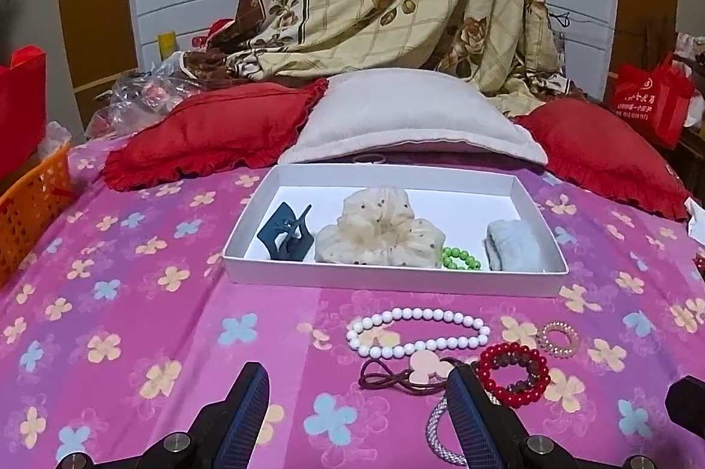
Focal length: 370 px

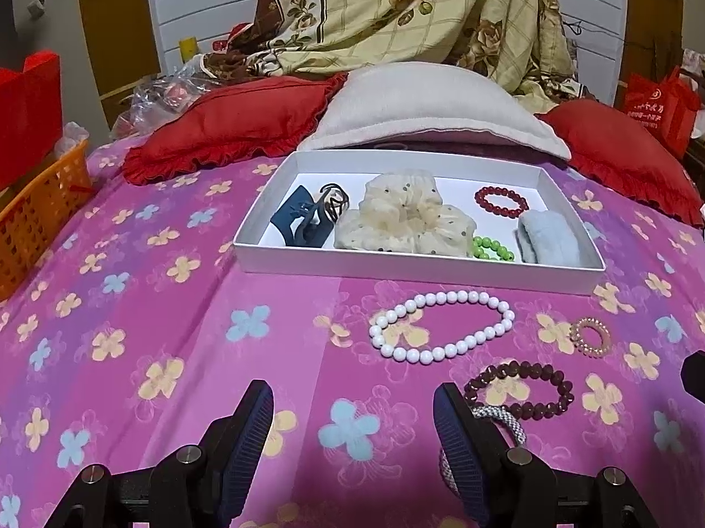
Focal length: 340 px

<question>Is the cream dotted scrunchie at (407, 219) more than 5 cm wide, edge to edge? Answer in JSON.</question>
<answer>{"result": true}</answer>
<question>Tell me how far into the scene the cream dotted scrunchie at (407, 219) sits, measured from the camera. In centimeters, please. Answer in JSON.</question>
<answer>{"result_cm": 30.5}</answer>
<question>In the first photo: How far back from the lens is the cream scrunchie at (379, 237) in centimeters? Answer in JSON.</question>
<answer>{"result_cm": 36.5}</answer>
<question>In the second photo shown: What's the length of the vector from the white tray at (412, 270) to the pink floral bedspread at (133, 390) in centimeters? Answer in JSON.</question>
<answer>{"result_cm": 24.6}</answer>
